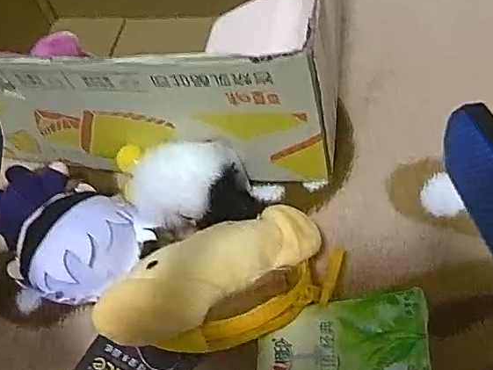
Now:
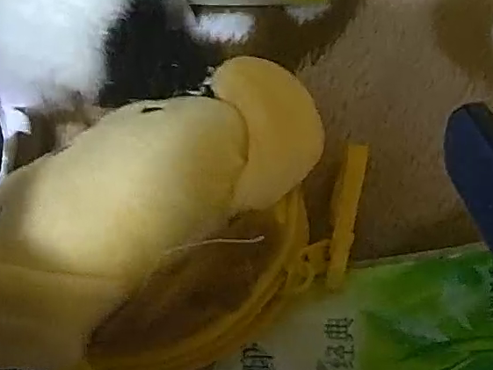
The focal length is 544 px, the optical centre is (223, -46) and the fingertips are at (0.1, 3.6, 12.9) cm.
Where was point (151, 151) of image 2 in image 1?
[234, 237]
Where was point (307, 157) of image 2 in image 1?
[312, 248]
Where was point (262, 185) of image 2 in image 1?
[289, 257]
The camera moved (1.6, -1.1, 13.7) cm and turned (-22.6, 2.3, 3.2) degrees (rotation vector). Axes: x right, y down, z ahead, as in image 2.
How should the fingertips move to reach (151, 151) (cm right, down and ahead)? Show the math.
Match in image 1: (234, 237)
Lens distortion: too large to triangulate
Depth ≈ 10.8 cm
Right of the camera ≈ -1.5 cm
Down from the camera ≈ 4.1 cm
Offset = (right, down, depth) - fingertips = (-1.5, 4.1, 10.8) - (0.1, 3.6, 12.9) = (-1.6, 0.5, -2.1) cm
Between the fingers? yes
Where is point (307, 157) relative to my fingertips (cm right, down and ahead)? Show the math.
Match in image 1: (312, 248)
Lens distortion: too large to triangulate
Depth ≈ 11.9 cm
Right of the camera ≈ 1.9 cm
Down from the camera ≈ 4.7 cm
Offset = (right, down, depth) - fingertips = (1.9, 4.7, 11.9) - (0.1, 3.6, 12.9) = (1.8, 1.1, -1.0) cm
Between the fingers? yes
